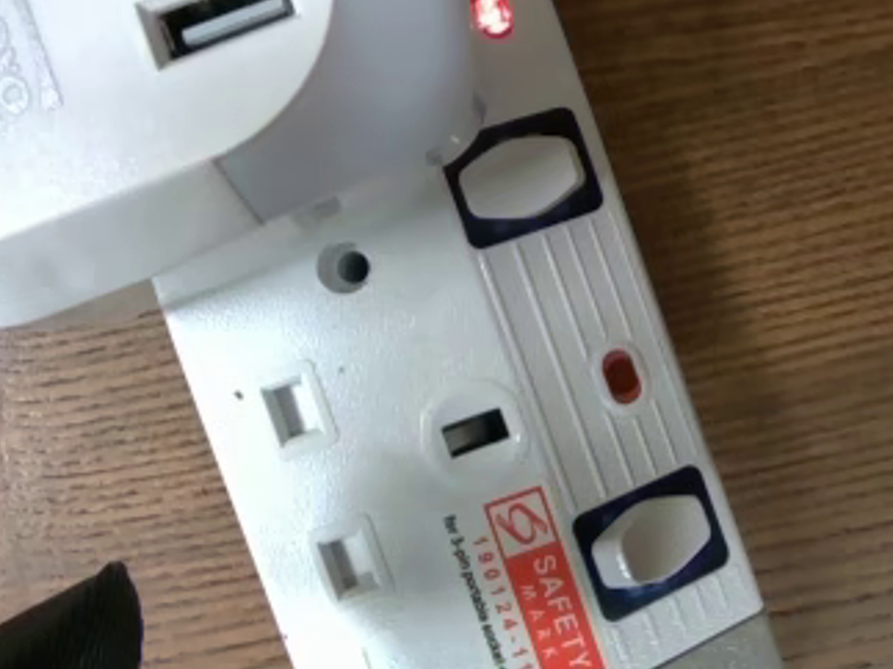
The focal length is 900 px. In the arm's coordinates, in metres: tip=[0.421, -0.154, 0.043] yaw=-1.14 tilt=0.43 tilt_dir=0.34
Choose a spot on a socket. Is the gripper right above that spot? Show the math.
Socket: at (471, 410)
Spot straight below the gripper: (563, 551)
Gap right in the picture ≈ -0.012 m
Gap up in the picture ≈ 0.019 m
Picture right, in the arm's axes = (cos(yaw), sin(yaw)) = (cos(-1.14), sin(-1.14)) = (0.418, -0.909)
Picture up, in the arm's axes = (-sin(yaw), cos(yaw)) = (0.909, 0.418)
Move = gap right × picture right + gap up × picture up = -0.012 × (0.418, -0.909) + 0.019 × (0.909, 0.418) = (0.012, 0.019) m
Target = tip + move = (0.421, -0.154) + (0.012, 0.019) = (0.433, -0.135) m
Length of the move = √(0.012² + 0.019²) = 0.022 m
Lined up (within 0.02 m)? 0.022 ≥ 0.02, so no
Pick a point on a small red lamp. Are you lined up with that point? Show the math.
Small red lamp: at (493, 12)
Spot straight below the gripper: (563, 551)
Gap right in the picture ≈ -0.010 m
Gap up in the picture ≈ 0.072 m
Picture right, in the arm's axes = (cos(yaw), sin(yaw)) = (cos(-1.14), sin(-1.14)) = (0.418, -0.909)
Picture up, in the arm's axes = (-sin(yaw), cos(yaw)) = (0.909, 0.418)
Move = gap right × picture right + gap up × picture up = -0.010 × (0.418, -0.909) + 0.072 × (0.909, 0.418) = (0.061, 0.039) m
Target = tip + move = (0.421, -0.154) + (0.061, 0.039) = (0.482, -0.115) m
Length of the move = √(0.061² + 0.039²) = 0.072 m
Lined up (within 0.02 m)? 0.072 ≥ 0.02, so no
